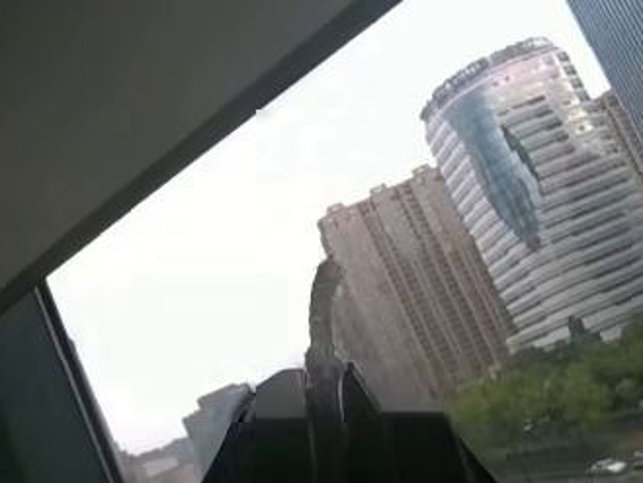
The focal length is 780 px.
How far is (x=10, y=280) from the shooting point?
29.83 inches

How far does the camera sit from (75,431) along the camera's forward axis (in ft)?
2.849

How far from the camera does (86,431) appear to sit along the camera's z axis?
2.845 feet

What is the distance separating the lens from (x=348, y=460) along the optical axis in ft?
0.266

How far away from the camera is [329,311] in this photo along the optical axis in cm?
11.5
